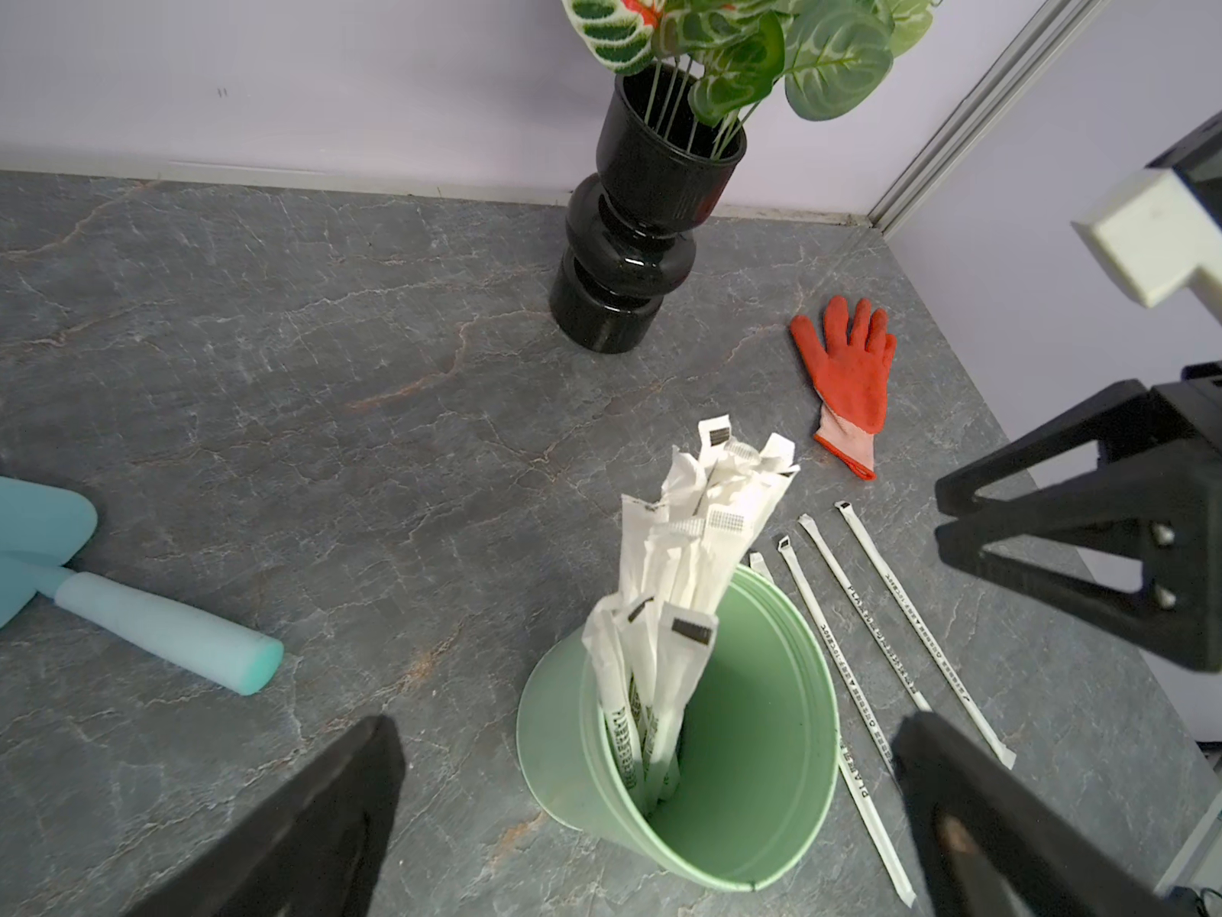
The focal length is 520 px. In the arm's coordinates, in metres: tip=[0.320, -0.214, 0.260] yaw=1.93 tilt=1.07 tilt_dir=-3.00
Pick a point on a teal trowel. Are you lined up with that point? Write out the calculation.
Teal trowel: at (57, 571)
Going straight down, the gripper lands at: (476, 780)
Gap right in the image ≈ -0.213 m
Gap up in the image ≈ 0.080 m
Image right, in the arm's axes = (cos(yaw), sin(yaw)) = (cos(1.93), sin(1.93)) = (-0.352, 0.936)
Image up, in the arm's axes = (-sin(yaw), cos(yaw)) = (-0.936, -0.352)
Move = gap right * image right + gap up * image up = -0.213 * (-0.352, 0.936) + 0.080 * (-0.936, -0.352) = (0.000, -0.228) m
New position = tip + move = (0.320, -0.214) + (0.000, -0.228) = (0.320, -0.442) m
Distance to move = sqrt(0.000^2 + (-0.228)^2) = 0.228 m
Lined up (within 0.02 m)? 0.228 >= 0.02, so no
